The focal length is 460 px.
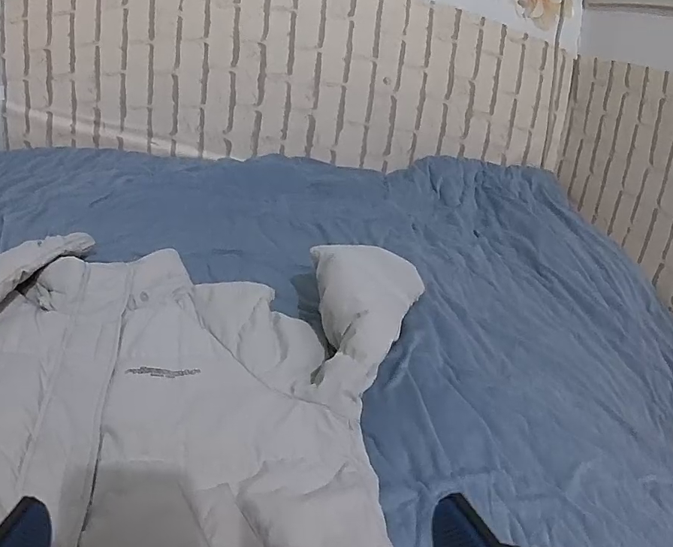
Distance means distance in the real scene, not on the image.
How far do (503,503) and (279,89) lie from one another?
1.221 meters

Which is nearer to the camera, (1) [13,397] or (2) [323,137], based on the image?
(1) [13,397]

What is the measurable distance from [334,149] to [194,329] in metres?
1.049

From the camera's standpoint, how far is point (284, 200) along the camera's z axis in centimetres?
103.1

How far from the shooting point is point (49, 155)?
115.0 centimetres

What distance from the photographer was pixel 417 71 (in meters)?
1.311

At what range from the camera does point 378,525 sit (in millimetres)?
312

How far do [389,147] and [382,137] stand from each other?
3.7cm

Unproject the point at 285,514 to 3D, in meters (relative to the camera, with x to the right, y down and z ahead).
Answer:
(-0.032, 0.170, 0.297)

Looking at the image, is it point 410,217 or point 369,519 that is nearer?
point 369,519

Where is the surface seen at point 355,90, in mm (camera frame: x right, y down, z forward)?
(78, -551, 1321)

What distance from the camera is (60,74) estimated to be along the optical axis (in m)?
1.152

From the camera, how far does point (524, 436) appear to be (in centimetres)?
50.0

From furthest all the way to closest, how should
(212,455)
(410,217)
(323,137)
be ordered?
1. (323,137)
2. (410,217)
3. (212,455)

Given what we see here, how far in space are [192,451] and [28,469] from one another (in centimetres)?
13.7

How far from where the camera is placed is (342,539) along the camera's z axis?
288 mm

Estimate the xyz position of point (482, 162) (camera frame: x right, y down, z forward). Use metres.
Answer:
(0.476, -0.365, 1.413)

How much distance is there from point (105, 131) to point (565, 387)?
1.365m

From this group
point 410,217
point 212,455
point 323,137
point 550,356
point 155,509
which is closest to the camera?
point 155,509

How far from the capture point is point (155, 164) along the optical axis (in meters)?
1.151

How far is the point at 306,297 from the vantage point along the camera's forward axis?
0.670m

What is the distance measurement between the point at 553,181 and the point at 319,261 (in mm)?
1117

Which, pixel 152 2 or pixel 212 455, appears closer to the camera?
pixel 212 455
